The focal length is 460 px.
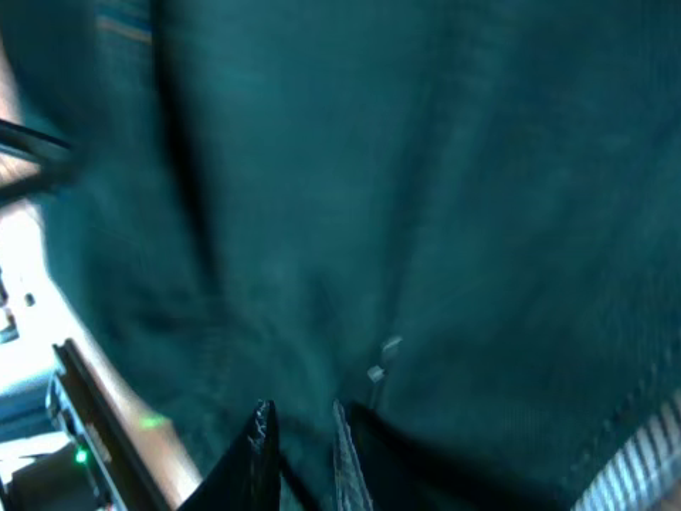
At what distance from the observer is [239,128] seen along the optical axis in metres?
0.131

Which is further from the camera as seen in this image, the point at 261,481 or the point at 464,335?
the point at 464,335

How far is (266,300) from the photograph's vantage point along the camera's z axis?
146 mm

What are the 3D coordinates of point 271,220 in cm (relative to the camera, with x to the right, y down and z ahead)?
(-2.0, -1.0, 13.3)

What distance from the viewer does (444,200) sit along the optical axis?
0.092 metres

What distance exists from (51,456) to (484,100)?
44.8 centimetres

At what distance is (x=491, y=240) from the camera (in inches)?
3.47

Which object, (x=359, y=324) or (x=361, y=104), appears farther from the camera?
(x=359, y=324)

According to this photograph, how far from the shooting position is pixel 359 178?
0.347 feet

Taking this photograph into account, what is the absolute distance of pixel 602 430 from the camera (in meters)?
0.085

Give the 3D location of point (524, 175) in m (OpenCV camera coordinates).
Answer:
(0.031, -0.014, 0.080)

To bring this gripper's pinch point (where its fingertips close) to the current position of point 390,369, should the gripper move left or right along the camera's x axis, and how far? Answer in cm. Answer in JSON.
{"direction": "right", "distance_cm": 1.8}

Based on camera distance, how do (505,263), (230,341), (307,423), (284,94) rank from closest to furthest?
1. (505,263)
2. (284,94)
3. (307,423)
4. (230,341)

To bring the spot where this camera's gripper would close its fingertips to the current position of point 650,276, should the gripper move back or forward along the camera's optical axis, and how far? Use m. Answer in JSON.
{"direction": "back", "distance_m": 0.022}

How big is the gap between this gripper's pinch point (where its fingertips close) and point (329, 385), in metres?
0.040

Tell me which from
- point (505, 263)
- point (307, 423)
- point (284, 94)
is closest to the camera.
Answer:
point (505, 263)

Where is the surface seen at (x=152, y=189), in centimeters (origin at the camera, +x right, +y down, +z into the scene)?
(-7.4, -2.6, 17.7)

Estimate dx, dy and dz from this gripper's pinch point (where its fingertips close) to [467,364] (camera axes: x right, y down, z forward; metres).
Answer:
(0.032, -0.012, 0.005)

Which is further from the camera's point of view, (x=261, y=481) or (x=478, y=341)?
(x=478, y=341)

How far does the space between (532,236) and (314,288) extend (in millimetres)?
63

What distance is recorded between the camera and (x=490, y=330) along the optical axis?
0.307 feet

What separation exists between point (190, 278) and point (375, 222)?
0.101 metres

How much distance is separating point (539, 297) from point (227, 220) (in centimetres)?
10.0

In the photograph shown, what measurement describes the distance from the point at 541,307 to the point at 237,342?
113 millimetres

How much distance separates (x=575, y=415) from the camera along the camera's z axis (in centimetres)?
8.7

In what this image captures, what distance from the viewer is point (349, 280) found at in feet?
0.385
